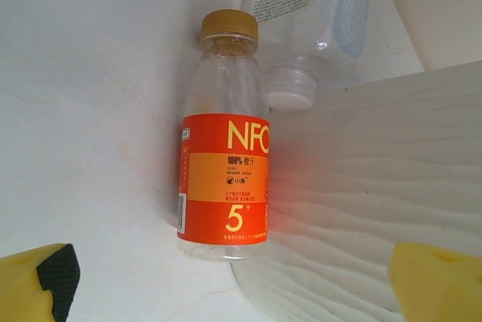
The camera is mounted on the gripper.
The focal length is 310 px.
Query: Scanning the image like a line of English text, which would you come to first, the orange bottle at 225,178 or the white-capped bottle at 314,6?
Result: The orange bottle.
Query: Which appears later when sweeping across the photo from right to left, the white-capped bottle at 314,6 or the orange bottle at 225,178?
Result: The orange bottle.
